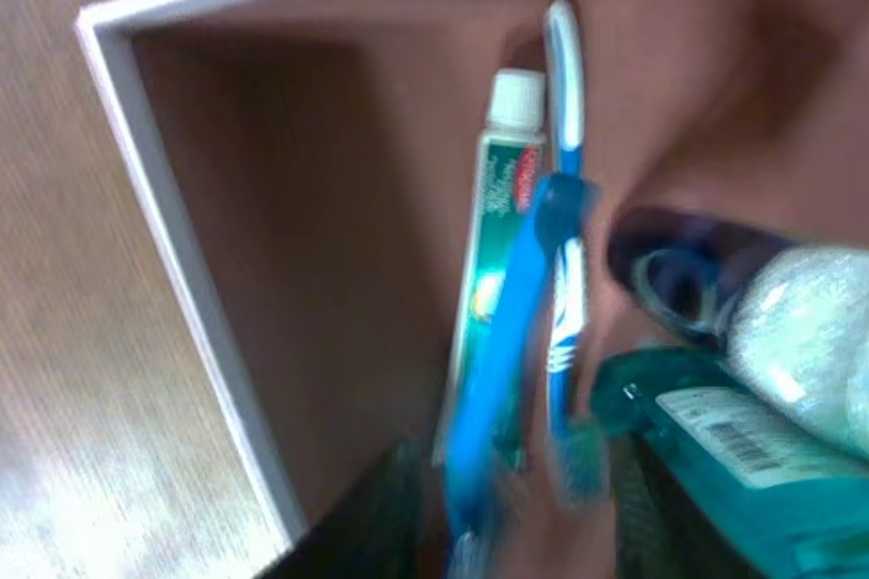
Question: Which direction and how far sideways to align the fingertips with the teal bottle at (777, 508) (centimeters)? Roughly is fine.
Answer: right: 6 centimeters

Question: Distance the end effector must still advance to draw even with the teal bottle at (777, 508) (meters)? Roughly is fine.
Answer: 0.02 meters

